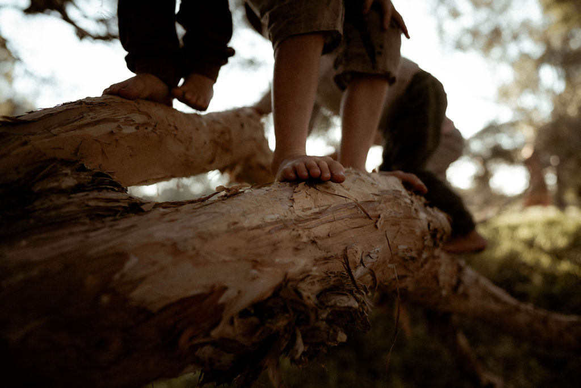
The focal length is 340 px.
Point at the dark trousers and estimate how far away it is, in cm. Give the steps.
Pixel: (422, 144)
Opposite edges: (412, 78), (453, 233)
Apparent size = √((453 - 412)² + (233 - 78)²) = 160 px
Physical size ≈ 30.0 cm
Distance from the camera = focal length × physical size / apparent size = 340 × 30.0 / 160 = 63.8 cm
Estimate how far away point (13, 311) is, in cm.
21.0
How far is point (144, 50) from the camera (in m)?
0.497
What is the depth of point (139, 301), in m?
0.233
